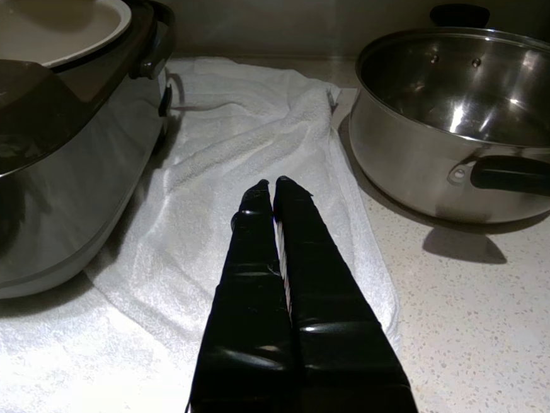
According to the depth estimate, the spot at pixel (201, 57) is 61.1 centimetres from the camera.
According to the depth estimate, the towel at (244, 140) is 49.4 centimetres from the camera.
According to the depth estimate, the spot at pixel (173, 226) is 39.4 centimetres from the camera.
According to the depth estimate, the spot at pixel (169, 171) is 44.6 centimetres from the camera.
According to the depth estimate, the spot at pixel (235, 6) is 58.7 centimetres from the camera.
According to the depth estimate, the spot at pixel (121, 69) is 30.5 centimetres from the camera.
